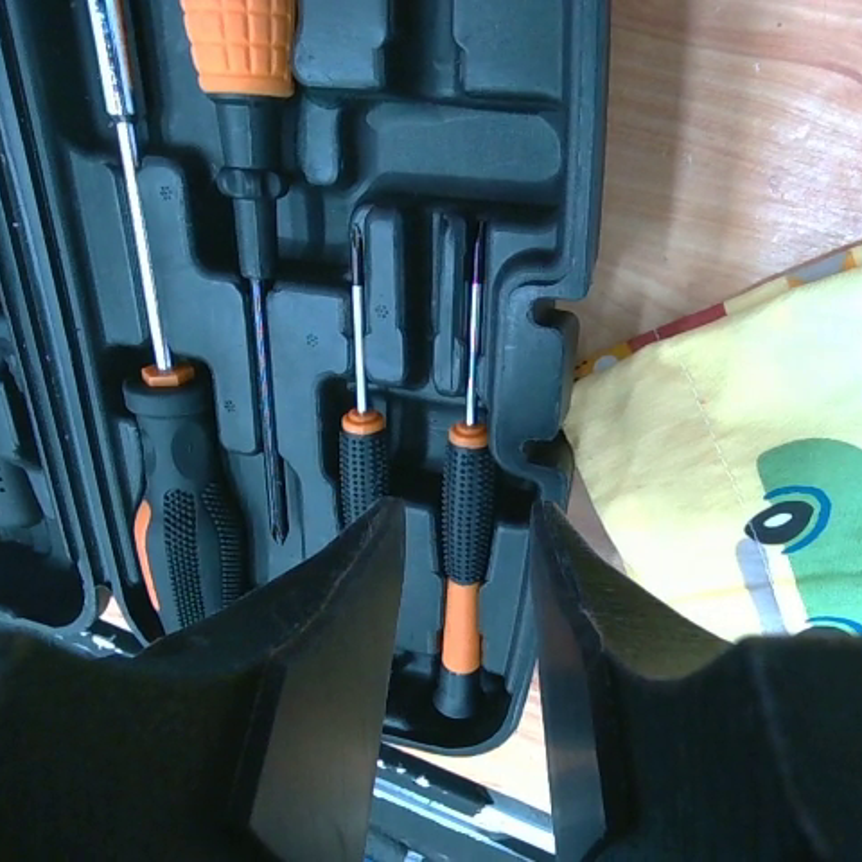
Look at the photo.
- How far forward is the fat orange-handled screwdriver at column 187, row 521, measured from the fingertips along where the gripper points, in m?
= 0.032
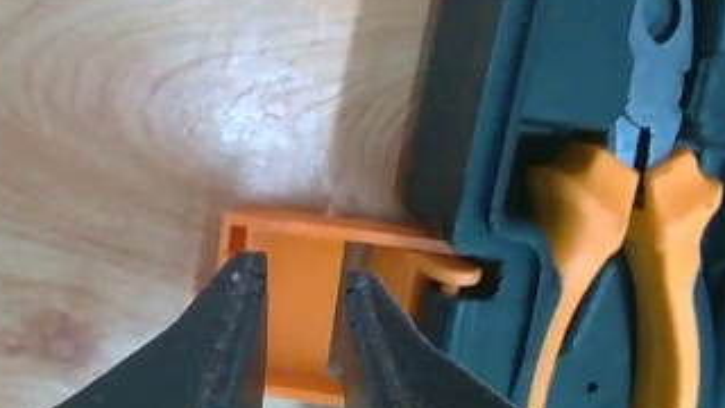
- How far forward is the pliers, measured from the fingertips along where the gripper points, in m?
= 0.033
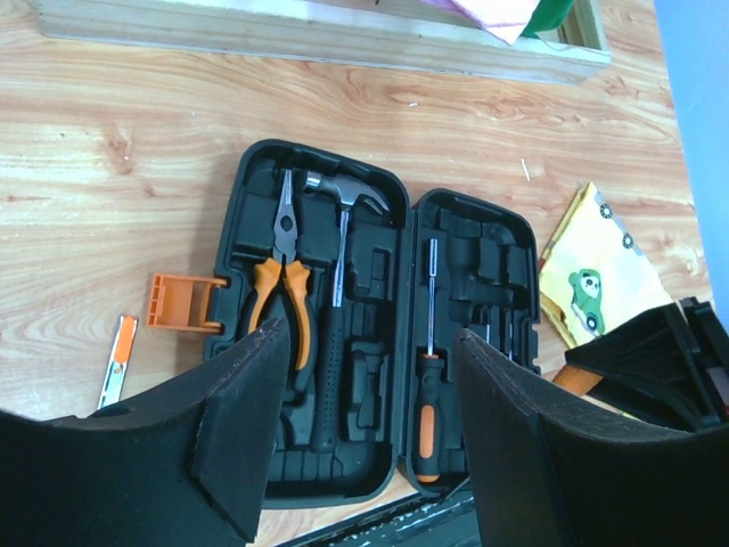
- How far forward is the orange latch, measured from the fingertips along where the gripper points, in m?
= 0.097
